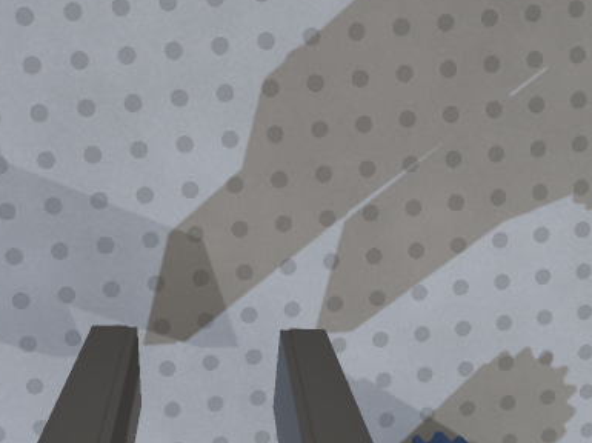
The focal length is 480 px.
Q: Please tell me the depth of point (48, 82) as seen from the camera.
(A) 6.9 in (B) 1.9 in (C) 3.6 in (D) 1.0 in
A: C
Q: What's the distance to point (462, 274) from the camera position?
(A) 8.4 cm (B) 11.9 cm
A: B
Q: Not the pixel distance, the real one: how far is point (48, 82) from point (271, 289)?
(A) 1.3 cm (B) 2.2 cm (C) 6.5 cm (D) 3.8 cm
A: C
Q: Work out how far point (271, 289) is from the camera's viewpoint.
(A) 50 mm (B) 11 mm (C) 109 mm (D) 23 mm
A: C
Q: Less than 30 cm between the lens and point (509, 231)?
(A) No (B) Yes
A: B
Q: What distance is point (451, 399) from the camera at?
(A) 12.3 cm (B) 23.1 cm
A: A
